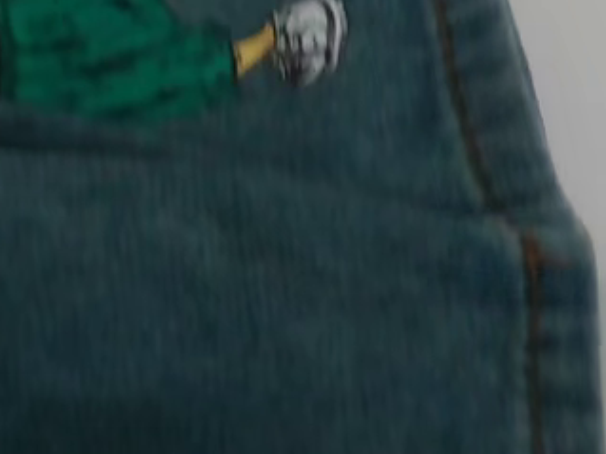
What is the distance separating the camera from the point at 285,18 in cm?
26.8

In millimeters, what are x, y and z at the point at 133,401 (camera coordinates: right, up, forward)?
(-32, -33, 219)

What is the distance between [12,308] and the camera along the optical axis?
0.22 meters

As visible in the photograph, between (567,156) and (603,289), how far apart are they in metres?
0.03

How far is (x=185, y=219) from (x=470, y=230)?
0.186 ft

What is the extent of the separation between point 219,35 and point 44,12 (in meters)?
0.04

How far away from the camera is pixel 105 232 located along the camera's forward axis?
9.00 inches

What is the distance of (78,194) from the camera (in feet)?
0.76

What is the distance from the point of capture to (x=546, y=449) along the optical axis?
0.22 m

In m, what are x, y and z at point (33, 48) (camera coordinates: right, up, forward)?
(-0.061, 0.040, 0.268)

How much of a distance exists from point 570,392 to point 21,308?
4.23 inches

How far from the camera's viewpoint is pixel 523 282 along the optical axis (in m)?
0.22

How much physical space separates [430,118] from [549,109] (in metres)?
0.03

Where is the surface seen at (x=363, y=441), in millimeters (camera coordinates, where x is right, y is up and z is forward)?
(12, -41, 218)

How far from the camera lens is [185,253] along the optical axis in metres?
0.23

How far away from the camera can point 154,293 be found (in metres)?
0.22

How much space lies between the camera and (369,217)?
0.760 ft
